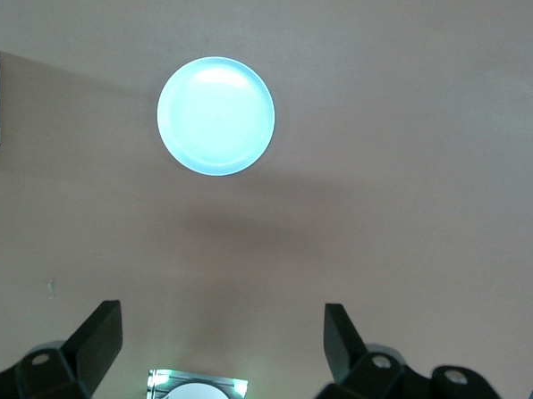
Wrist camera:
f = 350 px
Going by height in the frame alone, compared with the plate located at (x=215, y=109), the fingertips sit lower.
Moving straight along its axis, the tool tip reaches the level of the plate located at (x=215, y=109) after 41 cm.
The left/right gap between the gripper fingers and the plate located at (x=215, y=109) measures 4 cm left.
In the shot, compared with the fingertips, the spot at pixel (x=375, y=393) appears lower.
